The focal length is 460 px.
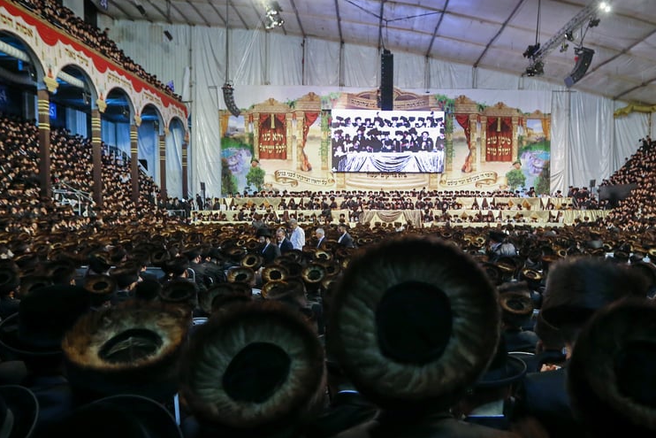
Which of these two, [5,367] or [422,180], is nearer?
[5,367]

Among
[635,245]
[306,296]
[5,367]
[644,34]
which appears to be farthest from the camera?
[644,34]

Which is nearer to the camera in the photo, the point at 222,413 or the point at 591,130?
the point at 222,413

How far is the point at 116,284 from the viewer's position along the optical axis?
5087 mm

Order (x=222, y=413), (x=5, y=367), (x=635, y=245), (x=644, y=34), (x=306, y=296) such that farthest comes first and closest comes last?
(x=644, y=34), (x=635, y=245), (x=306, y=296), (x=5, y=367), (x=222, y=413)

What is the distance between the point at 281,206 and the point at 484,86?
15345 millimetres

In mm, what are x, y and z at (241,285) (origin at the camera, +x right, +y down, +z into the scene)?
(-739, 608, 4229)

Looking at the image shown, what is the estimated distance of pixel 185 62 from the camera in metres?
30.5

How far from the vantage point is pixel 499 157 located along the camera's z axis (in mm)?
27853

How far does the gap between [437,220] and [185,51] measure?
1937cm

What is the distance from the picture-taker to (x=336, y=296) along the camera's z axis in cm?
134

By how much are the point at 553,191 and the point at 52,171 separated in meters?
26.2

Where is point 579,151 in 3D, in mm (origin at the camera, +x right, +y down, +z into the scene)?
(16212, -4305, 27430)

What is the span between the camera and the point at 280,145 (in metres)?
29.1

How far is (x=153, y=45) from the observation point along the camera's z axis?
30.9 meters

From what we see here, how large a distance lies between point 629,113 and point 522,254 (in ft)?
83.1

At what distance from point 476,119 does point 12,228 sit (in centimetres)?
2381

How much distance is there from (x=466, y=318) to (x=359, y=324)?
1.03 ft

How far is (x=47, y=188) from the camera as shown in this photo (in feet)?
58.1

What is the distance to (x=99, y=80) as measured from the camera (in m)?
20.8

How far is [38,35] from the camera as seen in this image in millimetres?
17365

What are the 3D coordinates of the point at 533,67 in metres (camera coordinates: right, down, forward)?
(8.69, -6.33, 18.38)
